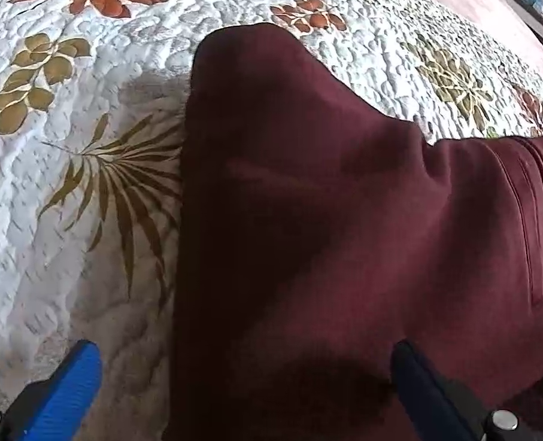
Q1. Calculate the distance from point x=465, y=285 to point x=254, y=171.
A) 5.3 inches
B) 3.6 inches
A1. B

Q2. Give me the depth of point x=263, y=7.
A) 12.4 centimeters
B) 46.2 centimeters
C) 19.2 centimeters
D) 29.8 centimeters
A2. D

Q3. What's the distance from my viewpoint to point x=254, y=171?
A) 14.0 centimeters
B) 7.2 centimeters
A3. A

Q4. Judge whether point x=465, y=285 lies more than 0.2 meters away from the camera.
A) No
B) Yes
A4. A

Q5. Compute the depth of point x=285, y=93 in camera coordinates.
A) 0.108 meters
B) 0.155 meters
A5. B

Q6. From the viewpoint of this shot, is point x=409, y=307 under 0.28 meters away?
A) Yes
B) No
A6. A

